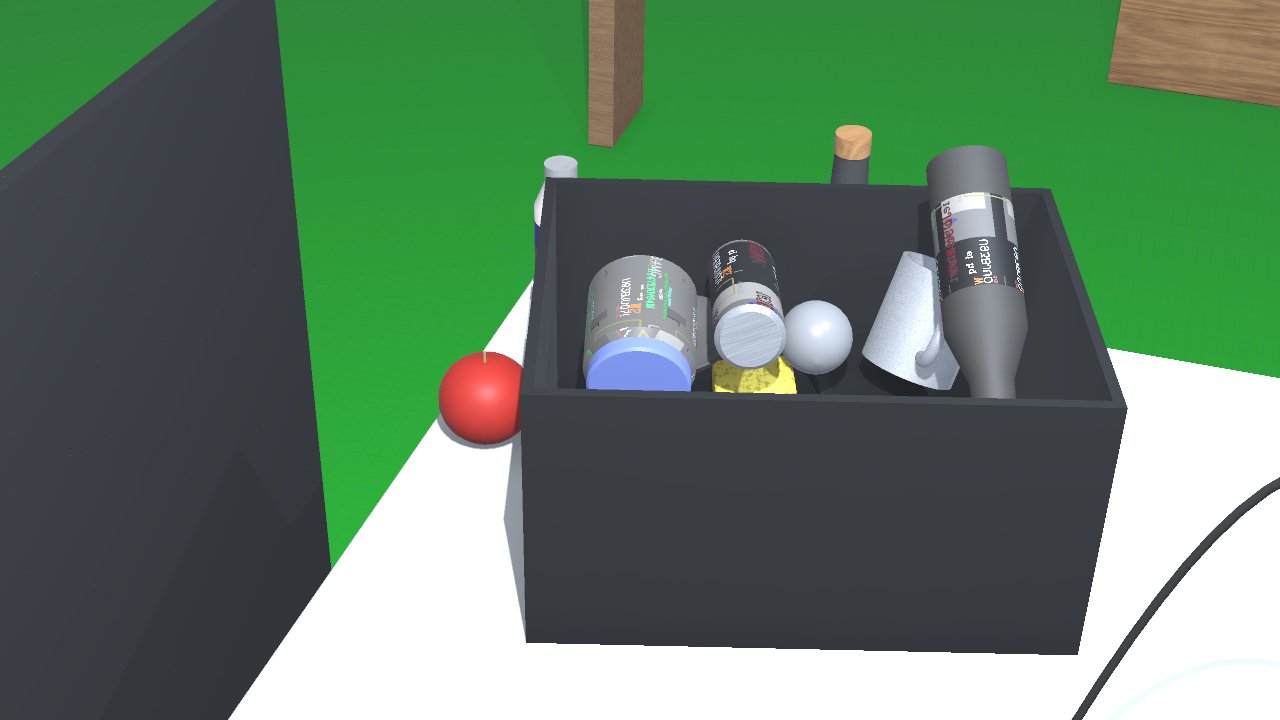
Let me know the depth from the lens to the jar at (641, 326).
Roughly 1.3 m.
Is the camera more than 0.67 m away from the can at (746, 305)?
yes
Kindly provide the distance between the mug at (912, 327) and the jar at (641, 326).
Just about 0.2 m.
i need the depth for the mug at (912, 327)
Close to 1.4 m.
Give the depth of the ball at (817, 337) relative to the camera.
That's 1.4 m.
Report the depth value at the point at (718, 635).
Looks like 1.3 m.
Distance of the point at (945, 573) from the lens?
1.3 m, roughly.
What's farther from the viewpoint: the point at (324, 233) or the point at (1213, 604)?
It's the point at (324, 233).
